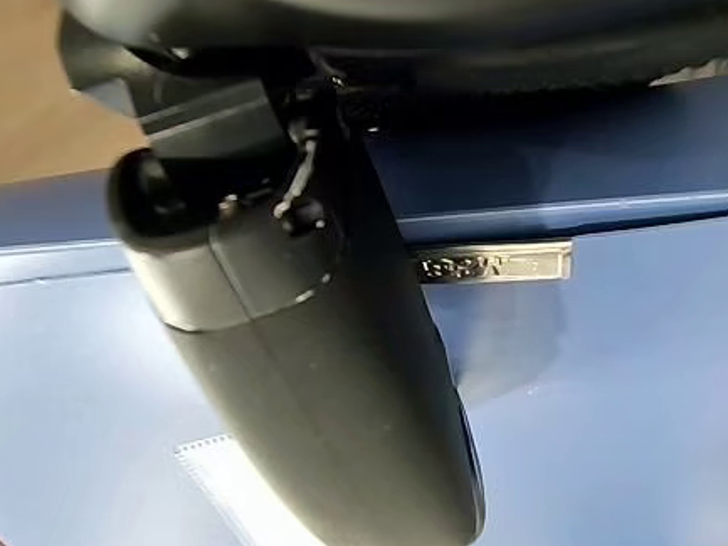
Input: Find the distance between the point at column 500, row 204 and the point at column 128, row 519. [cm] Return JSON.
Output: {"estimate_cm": 12.3}
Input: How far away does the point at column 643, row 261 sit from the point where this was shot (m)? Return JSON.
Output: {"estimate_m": 0.095}
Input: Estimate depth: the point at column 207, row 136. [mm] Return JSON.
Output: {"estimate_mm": 59}
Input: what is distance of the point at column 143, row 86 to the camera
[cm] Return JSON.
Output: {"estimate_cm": 5.6}
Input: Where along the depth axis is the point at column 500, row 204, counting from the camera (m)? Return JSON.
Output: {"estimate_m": 0.090}
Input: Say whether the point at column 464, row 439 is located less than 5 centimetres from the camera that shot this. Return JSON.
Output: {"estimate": false}
